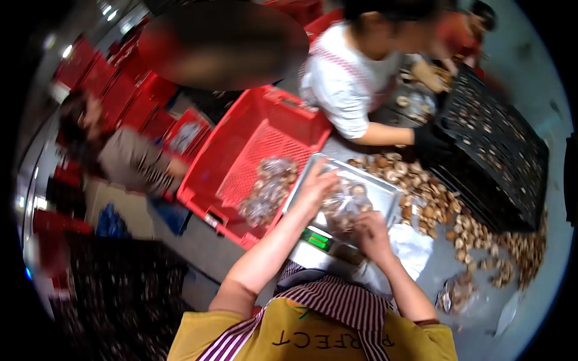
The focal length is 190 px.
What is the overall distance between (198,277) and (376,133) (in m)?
1.714

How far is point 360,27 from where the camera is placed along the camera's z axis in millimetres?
278

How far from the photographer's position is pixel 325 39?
36.1 cm

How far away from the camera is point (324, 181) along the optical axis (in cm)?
45.2

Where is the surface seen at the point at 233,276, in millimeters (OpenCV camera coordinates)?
(-134, 206, 342)

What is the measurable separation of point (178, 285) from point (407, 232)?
6.059ft

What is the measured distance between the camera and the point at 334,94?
16.96 inches

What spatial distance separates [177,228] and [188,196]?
1313 millimetres

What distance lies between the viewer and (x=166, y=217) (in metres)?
1.634

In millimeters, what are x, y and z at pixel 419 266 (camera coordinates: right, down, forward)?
(472, 328, 535)

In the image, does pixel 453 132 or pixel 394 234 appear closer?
pixel 453 132

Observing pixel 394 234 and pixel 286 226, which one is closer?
pixel 286 226

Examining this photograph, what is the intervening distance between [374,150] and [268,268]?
587 mm

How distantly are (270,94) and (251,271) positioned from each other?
694mm

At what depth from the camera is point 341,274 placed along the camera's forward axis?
1.994 feet

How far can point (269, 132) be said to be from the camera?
3.377 feet

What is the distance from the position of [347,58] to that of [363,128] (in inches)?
9.50

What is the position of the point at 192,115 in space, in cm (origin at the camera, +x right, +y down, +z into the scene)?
(-104.7, -65.5, 158.2)

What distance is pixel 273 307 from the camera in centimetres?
25.9

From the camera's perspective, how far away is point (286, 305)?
256 millimetres
